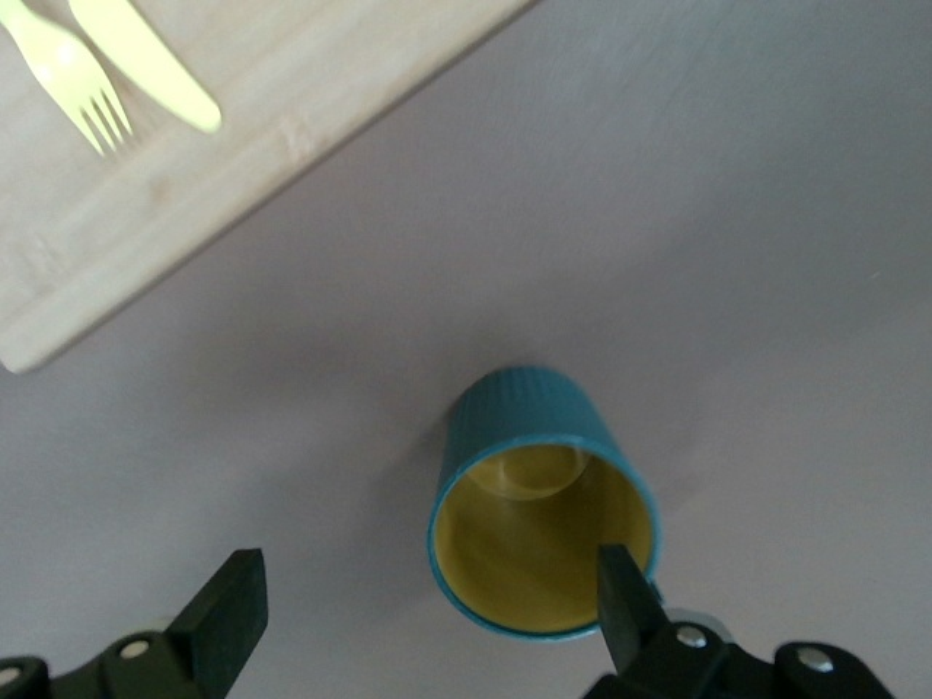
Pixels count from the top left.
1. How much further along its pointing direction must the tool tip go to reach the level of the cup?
Roughly 11.0 cm.
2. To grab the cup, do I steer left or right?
right
